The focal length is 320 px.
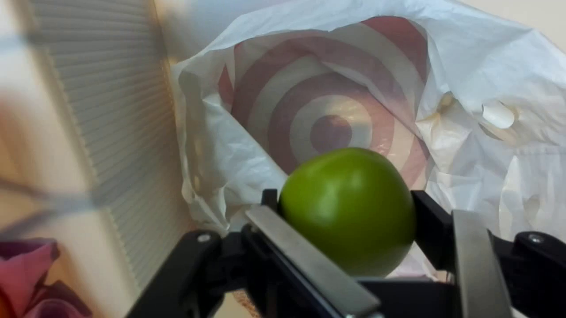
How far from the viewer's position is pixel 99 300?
210mm

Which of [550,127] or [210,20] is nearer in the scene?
[550,127]

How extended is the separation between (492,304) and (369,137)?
0.276m

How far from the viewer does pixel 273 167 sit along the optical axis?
24.6 cm

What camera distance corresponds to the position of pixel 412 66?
31.0 centimetres

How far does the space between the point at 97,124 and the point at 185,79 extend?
0.077 m

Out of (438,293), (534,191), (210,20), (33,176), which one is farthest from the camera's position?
(210,20)

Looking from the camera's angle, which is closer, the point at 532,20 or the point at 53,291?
the point at 53,291

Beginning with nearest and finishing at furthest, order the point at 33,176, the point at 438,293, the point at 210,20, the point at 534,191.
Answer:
the point at 438,293
the point at 33,176
the point at 534,191
the point at 210,20

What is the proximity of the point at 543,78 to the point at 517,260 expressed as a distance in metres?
0.133

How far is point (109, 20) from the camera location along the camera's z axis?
8.73 inches

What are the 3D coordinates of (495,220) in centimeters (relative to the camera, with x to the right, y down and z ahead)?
(16.3, 4.6, 25.1)

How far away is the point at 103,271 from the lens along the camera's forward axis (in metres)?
0.201

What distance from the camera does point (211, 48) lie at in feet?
0.799

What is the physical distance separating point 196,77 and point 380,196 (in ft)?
0.592

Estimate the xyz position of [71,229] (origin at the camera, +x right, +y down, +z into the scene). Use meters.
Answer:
(-0.126, 0.041, 0.192)

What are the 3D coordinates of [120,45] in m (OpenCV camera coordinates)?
(-0.117, -0.083, 0.232)

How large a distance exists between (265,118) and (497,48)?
20.2 cm

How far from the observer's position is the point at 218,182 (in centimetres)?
24.9

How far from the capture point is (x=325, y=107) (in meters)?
0.330

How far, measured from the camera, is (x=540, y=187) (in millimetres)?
219

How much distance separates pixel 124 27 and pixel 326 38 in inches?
6.78

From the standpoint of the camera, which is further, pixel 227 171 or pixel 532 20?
pixel 532 20
